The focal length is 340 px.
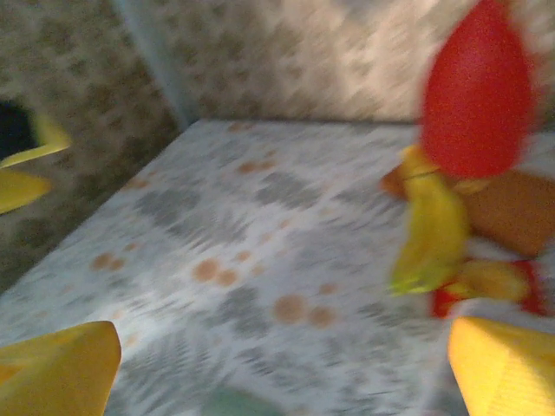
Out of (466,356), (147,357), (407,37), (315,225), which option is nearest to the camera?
(466,356)

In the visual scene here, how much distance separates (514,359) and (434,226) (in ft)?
1.132

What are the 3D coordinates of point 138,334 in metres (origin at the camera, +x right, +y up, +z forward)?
(-0.187, -0.168, 0.443)

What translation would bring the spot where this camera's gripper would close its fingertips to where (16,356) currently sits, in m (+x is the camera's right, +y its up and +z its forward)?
(-0.057, 0.004, -0.022)

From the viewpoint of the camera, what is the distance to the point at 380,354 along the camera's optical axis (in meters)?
0.339

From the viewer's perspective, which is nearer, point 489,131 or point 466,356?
point 466,356

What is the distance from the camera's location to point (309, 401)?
32.7 centimetres

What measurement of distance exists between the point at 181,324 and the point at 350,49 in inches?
20.65

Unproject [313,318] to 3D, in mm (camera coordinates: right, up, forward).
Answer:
(38, -128, 389)

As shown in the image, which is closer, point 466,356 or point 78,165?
point 466,356

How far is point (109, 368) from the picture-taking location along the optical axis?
90mm

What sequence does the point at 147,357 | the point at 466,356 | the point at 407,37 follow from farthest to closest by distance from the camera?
the point at 407,37
the point at 147,357
the point at 466,356

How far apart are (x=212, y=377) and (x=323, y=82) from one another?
0.551 meters

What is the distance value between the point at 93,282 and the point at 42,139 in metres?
0.317

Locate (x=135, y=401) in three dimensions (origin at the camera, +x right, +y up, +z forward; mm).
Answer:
(-162, -218, 377)

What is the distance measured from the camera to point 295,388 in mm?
339

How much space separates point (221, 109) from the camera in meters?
0.869

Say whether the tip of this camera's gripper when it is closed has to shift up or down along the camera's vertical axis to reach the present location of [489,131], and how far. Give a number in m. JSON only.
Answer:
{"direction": "up", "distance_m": 0.087}

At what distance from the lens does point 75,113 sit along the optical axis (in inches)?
27.94

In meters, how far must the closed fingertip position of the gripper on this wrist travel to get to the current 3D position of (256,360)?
0.310

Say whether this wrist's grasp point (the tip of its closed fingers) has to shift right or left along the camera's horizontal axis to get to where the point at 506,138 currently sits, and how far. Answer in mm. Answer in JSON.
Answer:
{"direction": "right", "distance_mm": 156}

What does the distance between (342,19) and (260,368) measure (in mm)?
550

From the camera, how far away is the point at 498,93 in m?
0.209

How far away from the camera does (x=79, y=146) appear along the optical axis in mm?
726

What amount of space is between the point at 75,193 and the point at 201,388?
1.854 feet

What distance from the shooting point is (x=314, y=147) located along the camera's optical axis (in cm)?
64.1
